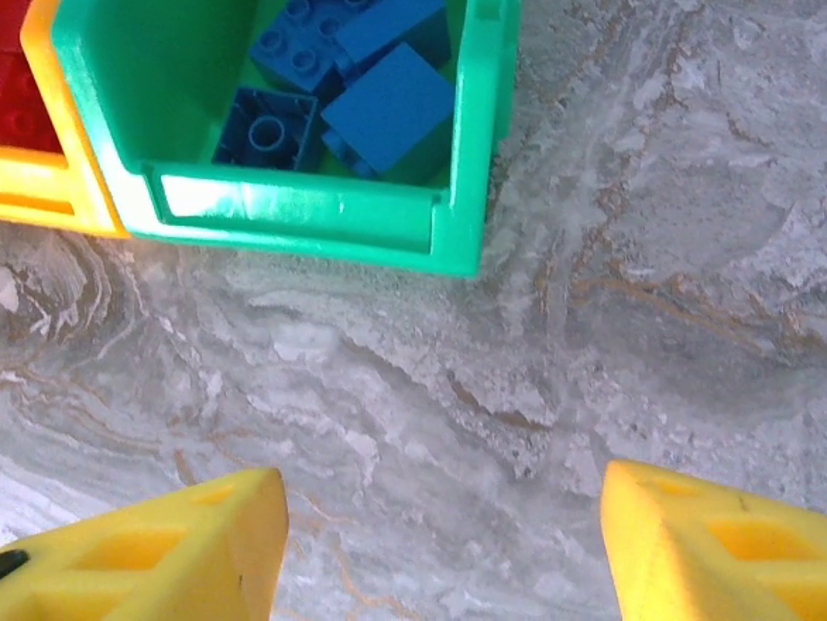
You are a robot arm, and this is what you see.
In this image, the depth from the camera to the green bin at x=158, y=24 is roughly 18 centimeters.
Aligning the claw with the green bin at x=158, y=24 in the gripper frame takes 9 centimeters left and 7 centimeters up.
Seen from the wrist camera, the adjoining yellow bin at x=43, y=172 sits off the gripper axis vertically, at 3 centimeters up.
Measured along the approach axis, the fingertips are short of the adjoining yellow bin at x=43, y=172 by 11 centimeters.
